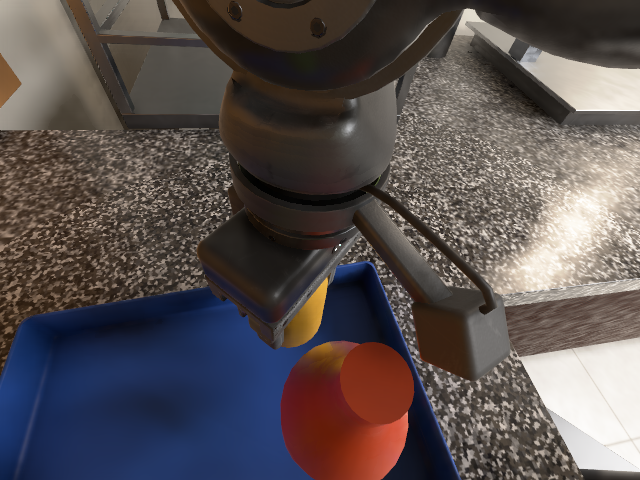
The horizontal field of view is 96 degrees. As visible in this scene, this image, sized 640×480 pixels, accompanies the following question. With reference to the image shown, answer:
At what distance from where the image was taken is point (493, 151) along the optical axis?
0.607 metres

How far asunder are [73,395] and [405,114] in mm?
727

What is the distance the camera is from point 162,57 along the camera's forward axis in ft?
2.124

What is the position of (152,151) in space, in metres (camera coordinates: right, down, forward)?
(-0.293, -0.155, 0.503)

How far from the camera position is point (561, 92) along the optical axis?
685mm

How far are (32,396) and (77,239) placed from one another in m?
0.195

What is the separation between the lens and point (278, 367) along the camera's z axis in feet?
1.022

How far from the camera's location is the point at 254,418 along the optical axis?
282 mm

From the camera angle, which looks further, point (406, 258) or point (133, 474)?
point (133, 474)

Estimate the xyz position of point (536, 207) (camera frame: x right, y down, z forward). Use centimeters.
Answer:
(38.7, -5.8, 51.4)

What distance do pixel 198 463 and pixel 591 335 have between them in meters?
1.454

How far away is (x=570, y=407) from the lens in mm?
1179

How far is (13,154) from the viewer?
0.466 metres

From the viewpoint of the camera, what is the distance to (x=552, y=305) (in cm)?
67.1

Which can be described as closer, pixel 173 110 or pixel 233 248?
pixel 233 248

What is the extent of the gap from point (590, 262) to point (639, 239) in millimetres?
134

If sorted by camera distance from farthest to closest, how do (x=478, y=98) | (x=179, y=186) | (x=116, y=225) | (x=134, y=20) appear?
1. (x=134, y=20)
2. (x=478, y=98)
3. (x=179, y=186)
4. (x=116, y=225)

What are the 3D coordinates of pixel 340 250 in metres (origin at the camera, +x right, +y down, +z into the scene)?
(0.012, 0.006, 0.168)

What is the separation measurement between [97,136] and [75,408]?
45.0cm

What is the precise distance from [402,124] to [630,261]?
46.1 centimetres

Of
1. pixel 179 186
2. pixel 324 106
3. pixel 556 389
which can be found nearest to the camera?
pixel 324 106

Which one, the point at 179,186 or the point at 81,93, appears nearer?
the point at 179,186

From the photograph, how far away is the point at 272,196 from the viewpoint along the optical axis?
0.107m
